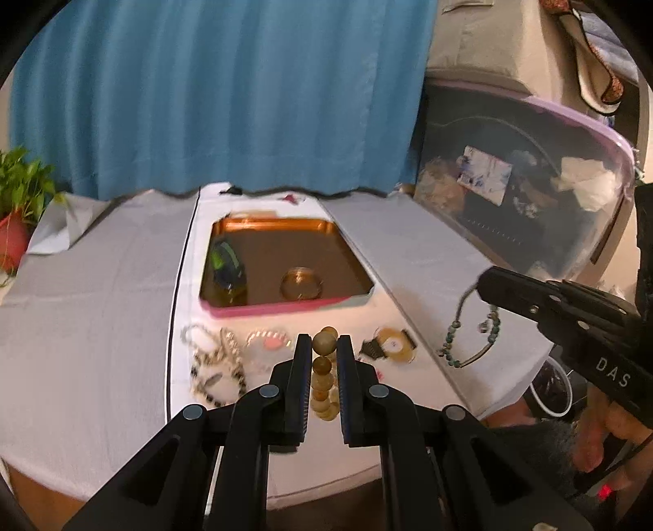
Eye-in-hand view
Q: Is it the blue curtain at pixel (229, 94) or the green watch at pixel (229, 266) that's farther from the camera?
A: The blue curtain.
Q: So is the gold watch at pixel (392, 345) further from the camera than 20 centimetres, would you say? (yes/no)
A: Yes.
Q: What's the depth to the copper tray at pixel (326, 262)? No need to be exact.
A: 44 centimetres.
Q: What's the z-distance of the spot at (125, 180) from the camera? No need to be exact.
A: 48 centimetres.
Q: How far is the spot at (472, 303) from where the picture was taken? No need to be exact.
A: 40 centimetres.
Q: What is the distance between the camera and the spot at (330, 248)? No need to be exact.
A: 48 centimetres.
